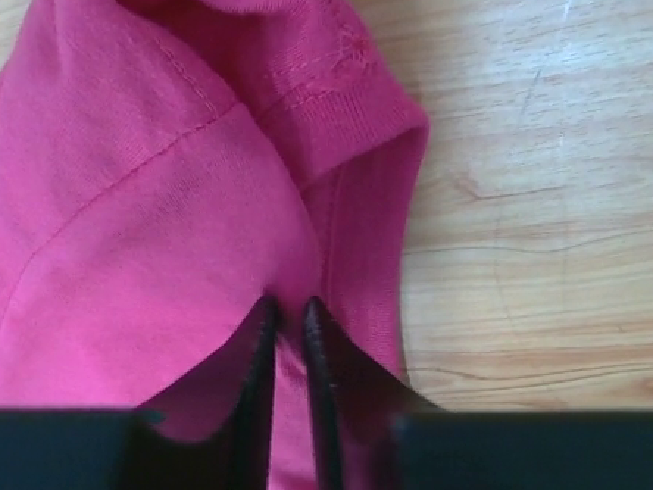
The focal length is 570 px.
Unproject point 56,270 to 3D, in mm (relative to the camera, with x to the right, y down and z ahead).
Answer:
(-68, 6, 139)

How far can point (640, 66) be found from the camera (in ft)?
0.378

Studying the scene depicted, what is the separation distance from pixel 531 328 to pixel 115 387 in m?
0.116

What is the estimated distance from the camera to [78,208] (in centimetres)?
12.9

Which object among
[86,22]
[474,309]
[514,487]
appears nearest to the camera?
[514,487]

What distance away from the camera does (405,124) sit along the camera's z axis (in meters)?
0.118

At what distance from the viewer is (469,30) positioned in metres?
0.116

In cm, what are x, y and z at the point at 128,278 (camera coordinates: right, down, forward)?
(-4.9, 0.8, 13.8)

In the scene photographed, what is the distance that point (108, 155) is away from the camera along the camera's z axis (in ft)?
0.399

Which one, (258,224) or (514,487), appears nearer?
(514,487)

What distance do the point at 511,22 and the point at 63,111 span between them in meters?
0.095

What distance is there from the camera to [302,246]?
134 millimetres

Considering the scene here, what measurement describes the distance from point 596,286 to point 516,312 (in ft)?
0.067

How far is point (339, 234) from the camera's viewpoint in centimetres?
14.2

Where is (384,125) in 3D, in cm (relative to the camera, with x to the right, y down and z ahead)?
(1.2, -2.5, 11.9)

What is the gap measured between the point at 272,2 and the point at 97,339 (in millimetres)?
97

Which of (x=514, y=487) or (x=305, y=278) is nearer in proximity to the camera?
(x=514, y=487)

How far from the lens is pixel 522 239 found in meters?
0.141

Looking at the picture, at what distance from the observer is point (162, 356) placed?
15.3cm

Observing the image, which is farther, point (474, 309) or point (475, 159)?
point (474, 309)

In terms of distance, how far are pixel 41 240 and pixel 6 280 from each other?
0.076 ft

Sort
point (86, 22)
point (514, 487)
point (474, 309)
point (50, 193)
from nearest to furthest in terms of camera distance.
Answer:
point (514, 487) < point (86, 22) < point (50, 193) < point (474, 309)

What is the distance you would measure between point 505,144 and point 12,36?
0.385 ft
